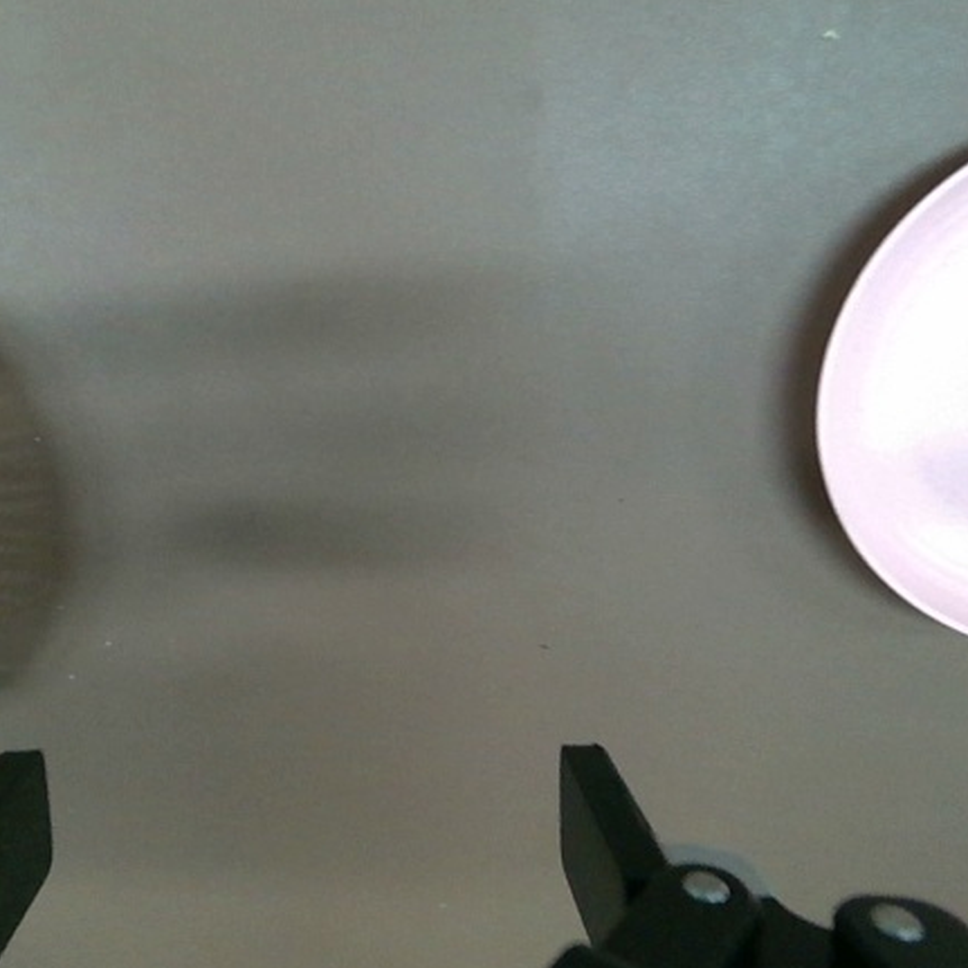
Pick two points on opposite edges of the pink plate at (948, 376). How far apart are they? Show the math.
Real size ≈ 16.2 cm
Edges: (946, 183), (946, 623)
Size in the image = 623 - 183 = 440 px
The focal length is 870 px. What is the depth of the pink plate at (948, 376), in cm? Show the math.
Depth = focal length * real size / size in the image = 870 * 16.2 / 440 = 32.0 cm
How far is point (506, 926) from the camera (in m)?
0.420
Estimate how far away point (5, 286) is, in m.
0.388
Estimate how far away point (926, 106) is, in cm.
30.6
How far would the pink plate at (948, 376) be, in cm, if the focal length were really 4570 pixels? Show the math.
Depth = focal length * real size / size in the image = 4570 * 16.2 / 440 = 168.3 cm
